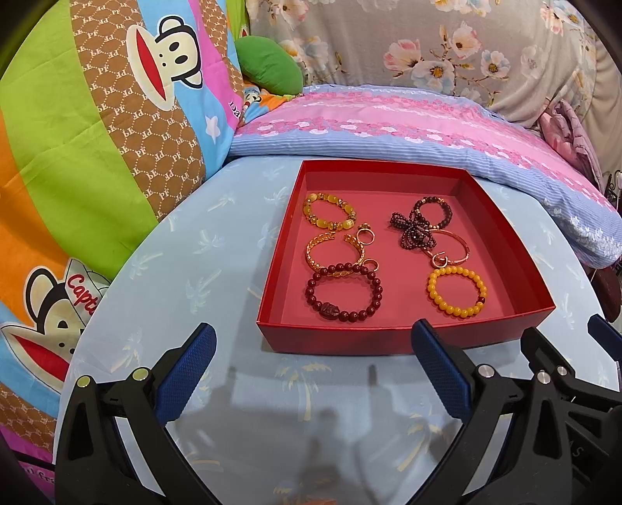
the round counter at pixel (202,272) distance from lens	24.3 cm
d_depth(the point at (238,134), the point at (495,305))	31.3 cm
the point at (389,55) depth estimate	77.6 cm
how much farther the point at (197,301) is than the open box at pixel (389,342)	7.0 cm
3D distance between the round counter at pixel (202,272) and the open box at pixel (389,342)	20.1 cm
foreground pick, the point at (490,162) vs the point at (393,286)	the point at (393,286)
the point at (332,358) distance from lens	17.2 cm
straight-line distance the point at (490,162) to the point at (495,305)	32.4 cm
